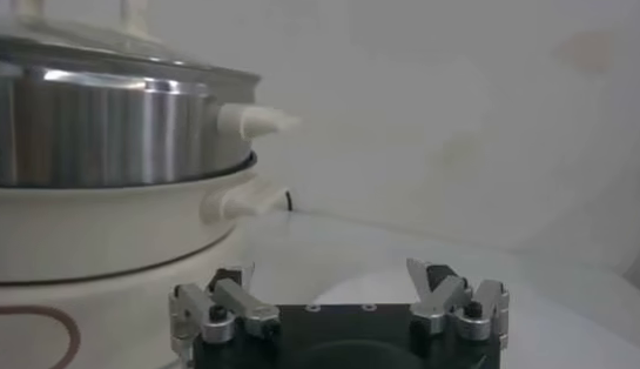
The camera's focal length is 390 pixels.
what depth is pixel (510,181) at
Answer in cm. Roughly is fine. 62cm
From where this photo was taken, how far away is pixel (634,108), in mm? 562mm
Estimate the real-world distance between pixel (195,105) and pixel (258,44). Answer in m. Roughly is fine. 0.46m
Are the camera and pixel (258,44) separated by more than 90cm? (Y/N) N
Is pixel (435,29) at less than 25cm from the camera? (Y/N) N
